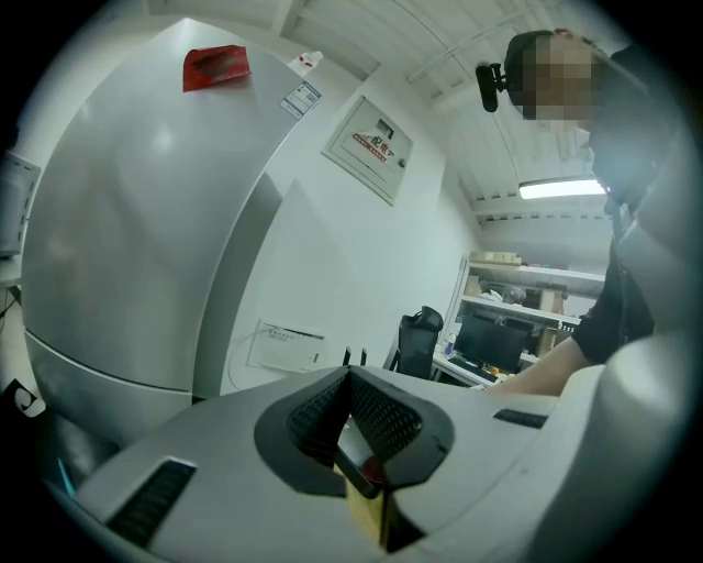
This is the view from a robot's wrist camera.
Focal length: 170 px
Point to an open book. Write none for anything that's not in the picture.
none
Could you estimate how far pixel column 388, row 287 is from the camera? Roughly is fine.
1.0 meters.
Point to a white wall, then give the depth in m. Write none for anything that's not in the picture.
column 330, row 274, 0.8 meters
